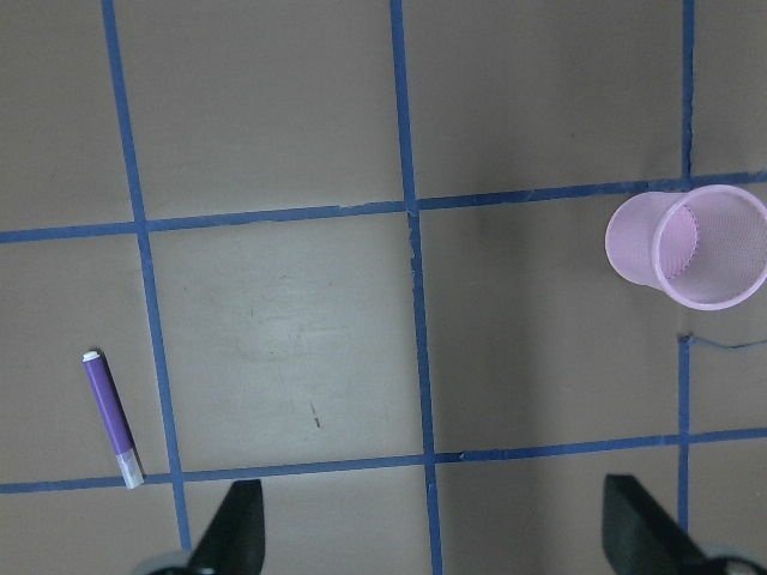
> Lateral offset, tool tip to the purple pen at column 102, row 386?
0.273 m left.
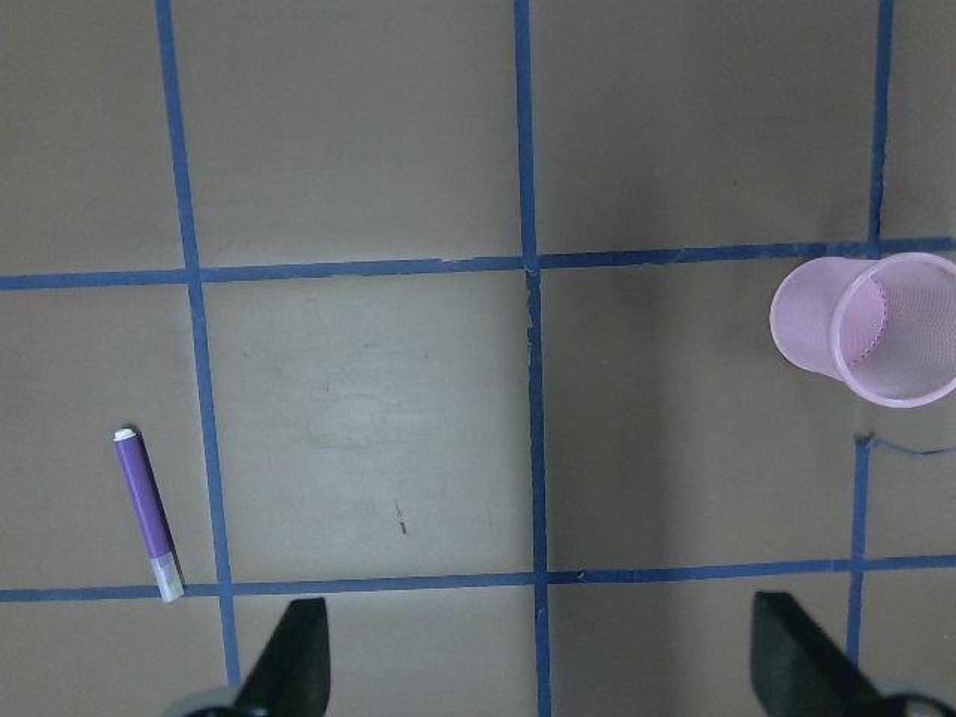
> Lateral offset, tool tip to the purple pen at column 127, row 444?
0.271 m left.
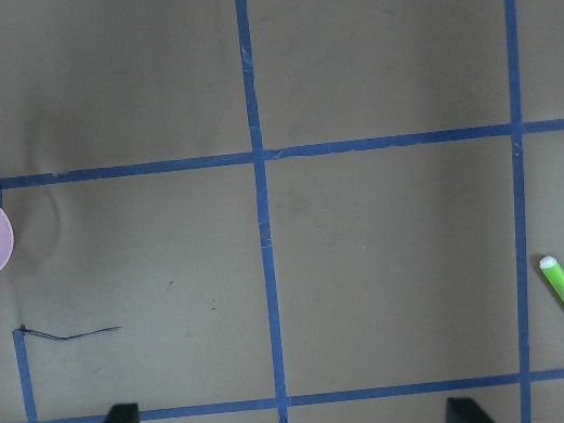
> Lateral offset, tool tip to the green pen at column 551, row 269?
0.263 m right.
